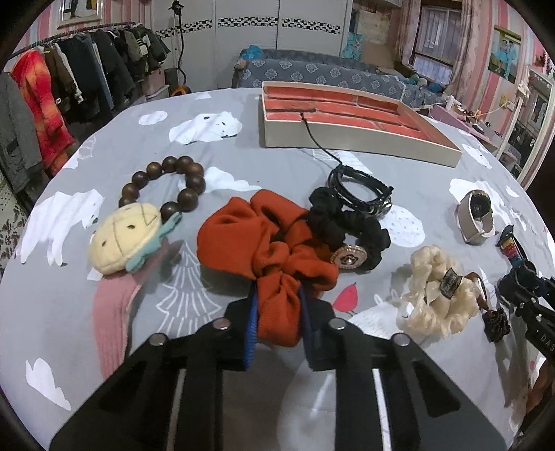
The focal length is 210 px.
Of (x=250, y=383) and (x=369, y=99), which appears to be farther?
(x=369, y=99)

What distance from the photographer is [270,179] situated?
20.5cm

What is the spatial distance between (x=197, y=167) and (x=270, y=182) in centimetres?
7.4

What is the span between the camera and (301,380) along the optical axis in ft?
0.314

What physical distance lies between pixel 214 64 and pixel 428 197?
3565 millimetres

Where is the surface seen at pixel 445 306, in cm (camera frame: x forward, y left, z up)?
(10.5, -11.5, -5.4)

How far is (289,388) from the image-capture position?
0.093m

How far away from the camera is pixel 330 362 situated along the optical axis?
0.211ft

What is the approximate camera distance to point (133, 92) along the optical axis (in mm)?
1510

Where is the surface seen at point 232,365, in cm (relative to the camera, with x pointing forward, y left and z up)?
(6.5, 1.6, -5.0)

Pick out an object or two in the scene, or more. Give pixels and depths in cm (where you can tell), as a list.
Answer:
- orange scrunchie [263, 250]: 11.1 cm
- wooden bead bracelet [162, 183]
- black cord bracelet [360, 193]
- red-lined tray [360, 137]: 23.6 cm
- grey bedspread [312, 388]: 9.2 cm

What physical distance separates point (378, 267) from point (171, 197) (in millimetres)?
188

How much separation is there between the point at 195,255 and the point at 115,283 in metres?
0.062

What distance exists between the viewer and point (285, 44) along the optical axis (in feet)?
7.759

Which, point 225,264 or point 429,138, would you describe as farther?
point 429,138

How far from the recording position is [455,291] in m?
0.112

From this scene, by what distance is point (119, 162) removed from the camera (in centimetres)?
22.0

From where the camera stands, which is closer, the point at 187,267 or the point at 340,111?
the point at 187,267
